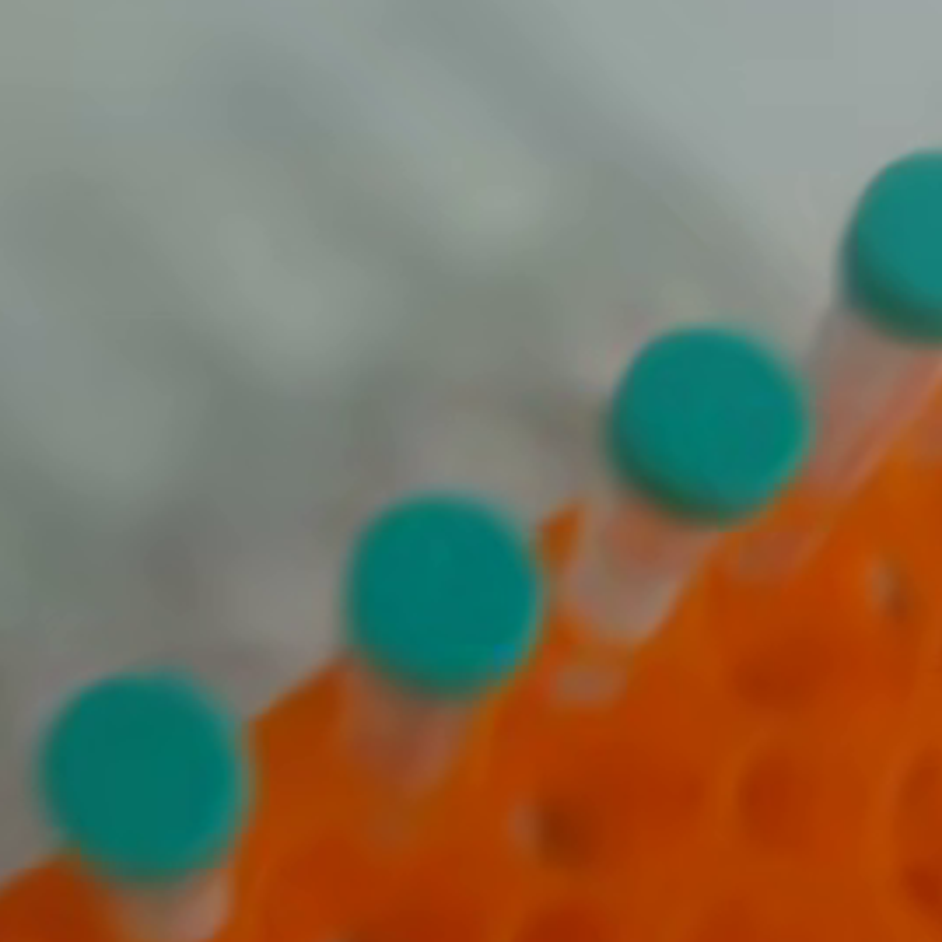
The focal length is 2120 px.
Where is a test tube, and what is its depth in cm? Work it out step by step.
Position in the image: (141, 765)
Edge pixels: (79, 858), (243, 751)
Size in the image = sqrt((243 - 79)^2 + (858 - 751)^2) = 196 px
Physical size: about 2.0 cm
Distance = focal length * physical size / size in the image = 2120 * 2.0 / 196 = 21.6 cm
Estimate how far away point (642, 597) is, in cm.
27.3
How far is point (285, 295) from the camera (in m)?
0.38
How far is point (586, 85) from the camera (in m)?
0.40
